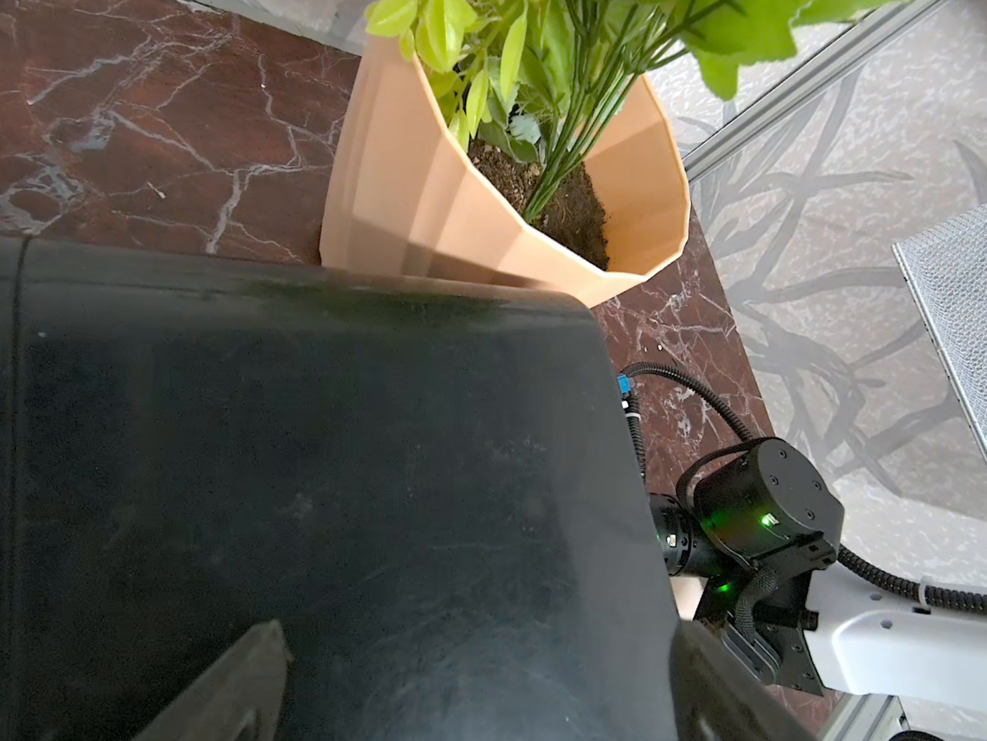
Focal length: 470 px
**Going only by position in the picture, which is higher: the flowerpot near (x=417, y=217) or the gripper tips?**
In the picture, the flowerpot near (x=417, y=217) appears higher than the gripper tips.

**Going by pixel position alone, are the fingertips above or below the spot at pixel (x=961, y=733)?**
In the picture, the fingertips are above the spot at pixel (x=961, y=733).

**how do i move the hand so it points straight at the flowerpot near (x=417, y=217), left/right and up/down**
To point right at the flowerpot near (x=417, y=217), I need to shift 2.6 cm to the left and 5.2 cm up.

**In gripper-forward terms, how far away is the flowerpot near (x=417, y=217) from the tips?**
In the pointing direction, the distance still to close between the jaws and the flowerpot near (x=417, y=217) is 16.4 cm.

